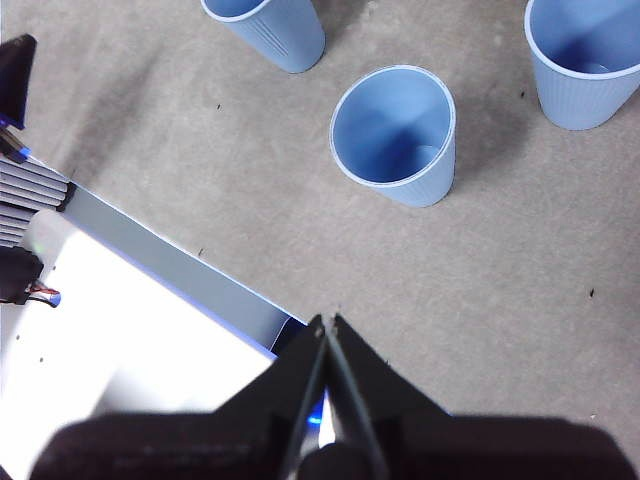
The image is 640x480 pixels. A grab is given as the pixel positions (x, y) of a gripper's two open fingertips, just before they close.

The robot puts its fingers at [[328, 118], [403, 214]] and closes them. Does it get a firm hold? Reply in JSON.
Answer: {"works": true}

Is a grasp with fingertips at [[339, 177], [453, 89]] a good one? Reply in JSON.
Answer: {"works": true}

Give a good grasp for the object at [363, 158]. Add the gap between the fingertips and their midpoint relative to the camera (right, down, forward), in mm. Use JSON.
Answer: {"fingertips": [[338, 174], [459, 94]], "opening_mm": 90, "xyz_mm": [44, -66, 290]}

